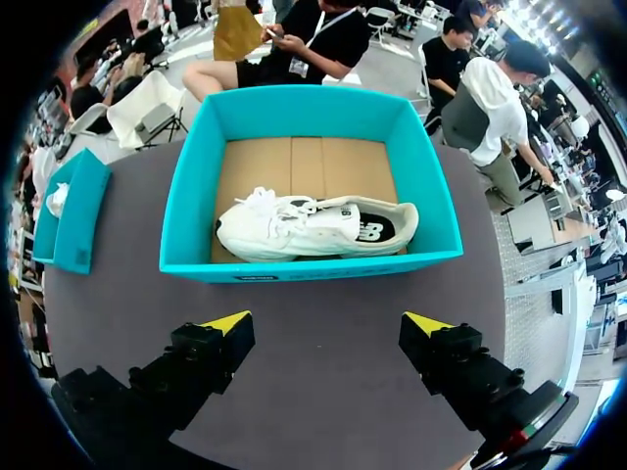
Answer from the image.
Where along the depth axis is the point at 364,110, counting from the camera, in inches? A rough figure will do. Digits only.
13
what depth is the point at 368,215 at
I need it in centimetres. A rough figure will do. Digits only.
32
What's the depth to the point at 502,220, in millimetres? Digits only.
1467
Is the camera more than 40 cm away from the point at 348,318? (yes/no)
no
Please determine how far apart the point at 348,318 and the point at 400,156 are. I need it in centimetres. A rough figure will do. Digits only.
32
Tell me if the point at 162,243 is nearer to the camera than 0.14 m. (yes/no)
no
